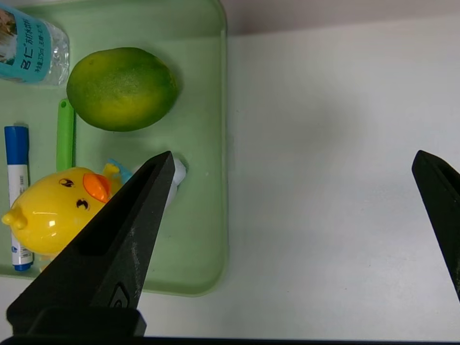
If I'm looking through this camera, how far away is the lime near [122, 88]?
The depth of the lime near [122, 88] is 0.231 m.
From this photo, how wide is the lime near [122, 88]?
To fit around the lime near [122, 88], the fingers should spread 0.083 m.
